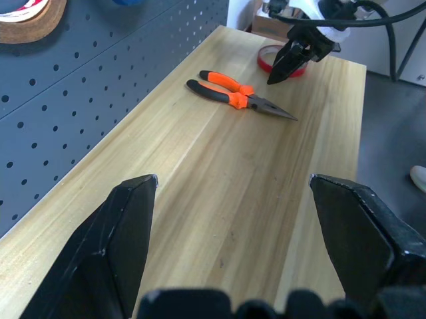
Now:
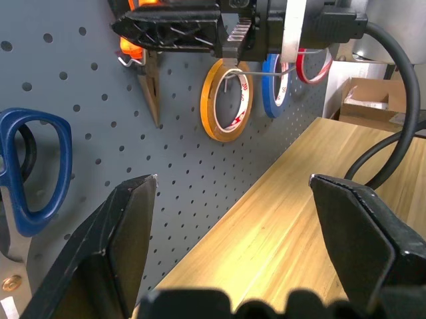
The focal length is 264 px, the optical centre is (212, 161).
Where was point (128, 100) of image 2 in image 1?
out of view
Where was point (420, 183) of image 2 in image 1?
[327, 110]
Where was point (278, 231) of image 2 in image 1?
hidden
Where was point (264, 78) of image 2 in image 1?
out of view
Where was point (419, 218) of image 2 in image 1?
[323, 154]
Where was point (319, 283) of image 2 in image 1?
[197, 262]
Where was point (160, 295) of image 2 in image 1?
on the gripper
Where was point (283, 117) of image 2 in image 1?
[162, 15]
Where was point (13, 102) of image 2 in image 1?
out of view
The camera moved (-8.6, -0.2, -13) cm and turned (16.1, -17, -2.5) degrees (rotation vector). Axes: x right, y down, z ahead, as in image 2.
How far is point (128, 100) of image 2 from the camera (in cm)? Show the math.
Match in image 1: out of view, so can't triangulate
Depth by eye ≈ 22.3 cm
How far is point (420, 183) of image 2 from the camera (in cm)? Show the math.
Match in image 1: (327, 110)
Lens distortion: too large to triangulate
Depth by eye ≈ 46.0 cm
